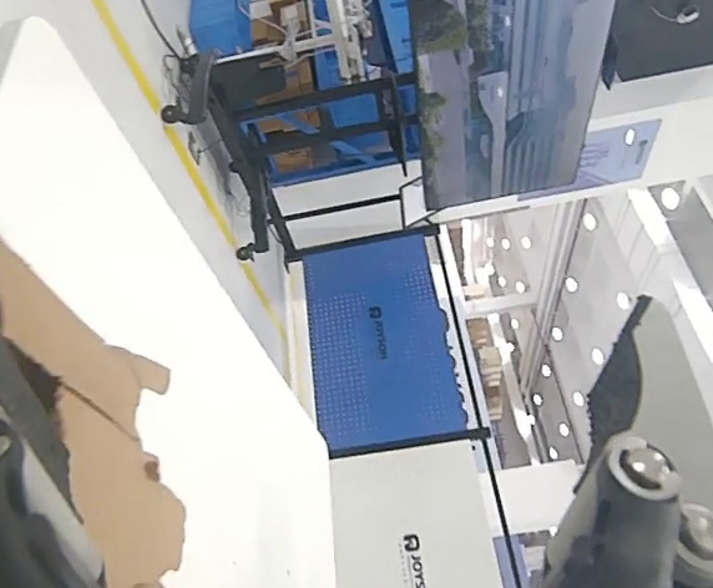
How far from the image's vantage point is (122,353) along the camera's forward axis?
13.81 inches

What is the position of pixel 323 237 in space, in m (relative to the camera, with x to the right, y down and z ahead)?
(-0.245, -0.416, 4.383)

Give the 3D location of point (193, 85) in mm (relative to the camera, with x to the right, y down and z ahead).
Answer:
(-681, -874, 2429)

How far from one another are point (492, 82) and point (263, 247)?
4.577ft

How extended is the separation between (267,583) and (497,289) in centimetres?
655.5

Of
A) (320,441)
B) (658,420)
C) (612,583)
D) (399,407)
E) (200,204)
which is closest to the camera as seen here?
(612,583)

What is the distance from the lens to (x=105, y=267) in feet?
1.197

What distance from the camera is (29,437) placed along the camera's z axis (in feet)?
0.272

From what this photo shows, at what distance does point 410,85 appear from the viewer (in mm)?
2873

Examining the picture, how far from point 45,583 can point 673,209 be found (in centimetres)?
686.4

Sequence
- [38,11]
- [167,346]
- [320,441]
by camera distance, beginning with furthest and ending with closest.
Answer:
[38,11]
[320,441]
[167,346]

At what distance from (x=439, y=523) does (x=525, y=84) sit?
2349mm

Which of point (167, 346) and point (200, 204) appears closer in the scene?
point (167, 346)

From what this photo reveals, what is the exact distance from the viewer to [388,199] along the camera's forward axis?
3.708 meters

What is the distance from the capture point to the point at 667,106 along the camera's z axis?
3581 mm

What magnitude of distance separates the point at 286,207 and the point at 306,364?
1.065 m

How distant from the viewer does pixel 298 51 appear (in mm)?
2770

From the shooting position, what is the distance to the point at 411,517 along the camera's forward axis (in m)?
3.426

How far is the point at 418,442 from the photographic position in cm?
362.6

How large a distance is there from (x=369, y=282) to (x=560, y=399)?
12.953ft

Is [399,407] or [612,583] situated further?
[399,407]

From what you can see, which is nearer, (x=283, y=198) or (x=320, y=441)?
(x=320, y=441)

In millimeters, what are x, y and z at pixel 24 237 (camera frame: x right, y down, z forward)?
(-164, -28, 283)
